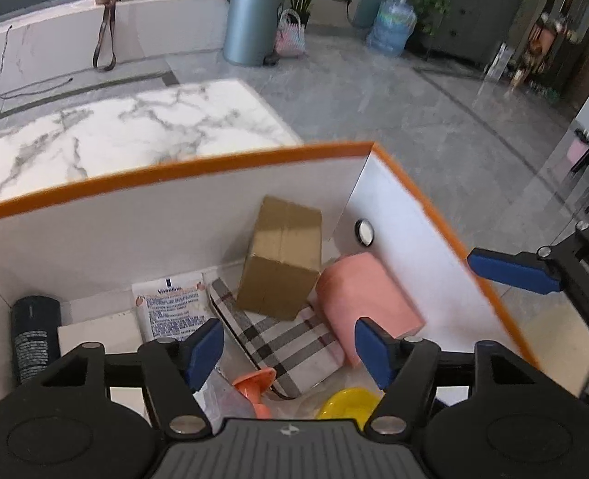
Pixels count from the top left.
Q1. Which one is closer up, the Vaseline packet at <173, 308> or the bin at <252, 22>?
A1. The Vaseline packet is closest.

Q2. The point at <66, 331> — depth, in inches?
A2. Its depth is about 7.4 inches.

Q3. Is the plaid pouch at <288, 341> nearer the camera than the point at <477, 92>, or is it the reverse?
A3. Should be the plaid pouch at <288, 341>.

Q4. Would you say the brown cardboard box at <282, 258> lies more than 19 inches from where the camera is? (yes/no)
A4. No.

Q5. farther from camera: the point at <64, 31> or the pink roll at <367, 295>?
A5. The point at <64, 31> lies farther out.

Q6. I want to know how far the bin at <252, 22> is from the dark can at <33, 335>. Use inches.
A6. ~61.2 inches

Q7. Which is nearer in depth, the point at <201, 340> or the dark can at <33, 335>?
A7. The nearer one is the point at <201, 340>.

